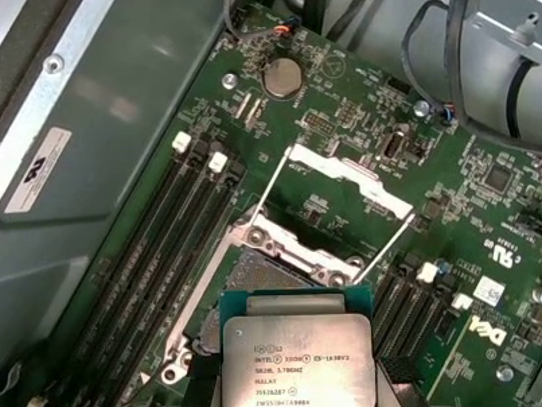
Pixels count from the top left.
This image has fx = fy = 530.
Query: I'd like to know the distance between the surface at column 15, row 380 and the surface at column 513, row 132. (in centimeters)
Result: ~28.0 cm
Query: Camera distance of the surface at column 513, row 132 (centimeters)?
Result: ~27.9 cm
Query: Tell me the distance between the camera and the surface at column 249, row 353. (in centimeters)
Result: ~14.9 cm
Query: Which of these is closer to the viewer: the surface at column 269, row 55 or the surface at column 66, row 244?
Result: the surface at column 66, row 244
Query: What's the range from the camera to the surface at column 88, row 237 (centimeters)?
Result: ~25.5 cm
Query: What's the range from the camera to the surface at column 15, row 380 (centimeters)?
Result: ~26.0 cm
